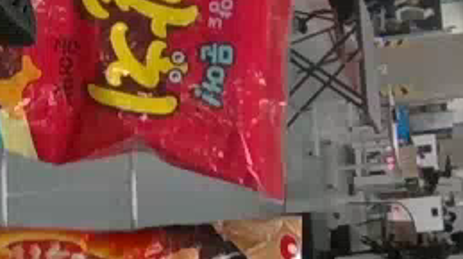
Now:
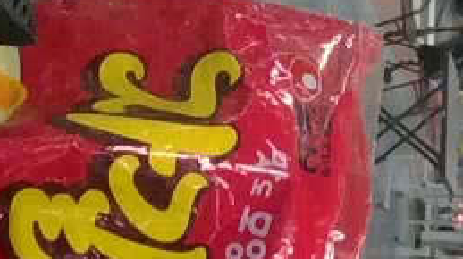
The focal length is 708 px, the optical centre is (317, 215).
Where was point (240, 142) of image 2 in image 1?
out of view
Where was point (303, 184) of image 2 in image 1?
out of view
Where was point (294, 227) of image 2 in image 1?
out of view
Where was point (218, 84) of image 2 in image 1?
out of view
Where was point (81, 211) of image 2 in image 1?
out of view
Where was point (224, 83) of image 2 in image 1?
out of view
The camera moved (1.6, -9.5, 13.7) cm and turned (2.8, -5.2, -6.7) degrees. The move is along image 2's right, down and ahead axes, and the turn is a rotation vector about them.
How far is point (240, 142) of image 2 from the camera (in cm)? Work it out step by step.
In image 1: out of view, so can't triangulate
Depth ~ 19.2 cm
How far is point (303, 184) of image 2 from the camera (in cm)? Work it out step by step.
In image 1: out of view, so can't triangulate
Depth ~ 19.8 cm
